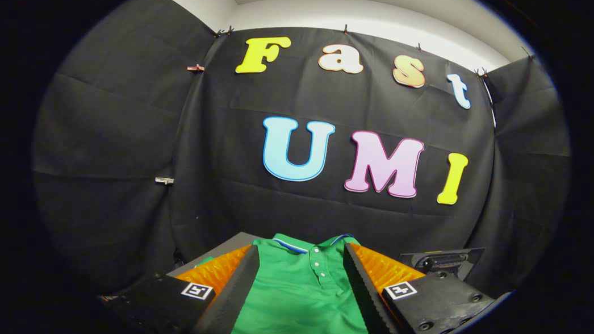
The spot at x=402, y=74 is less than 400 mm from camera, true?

No.

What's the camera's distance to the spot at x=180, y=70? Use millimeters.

Estimated at 740 mm.

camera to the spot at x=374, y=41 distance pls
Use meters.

Roughly 0.799 m from the viewpoint.

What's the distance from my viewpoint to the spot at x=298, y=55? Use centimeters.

Approximately 86.9 cm.

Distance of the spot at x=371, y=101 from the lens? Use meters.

About 0.804 m from the camera.

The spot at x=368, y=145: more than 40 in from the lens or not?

No.

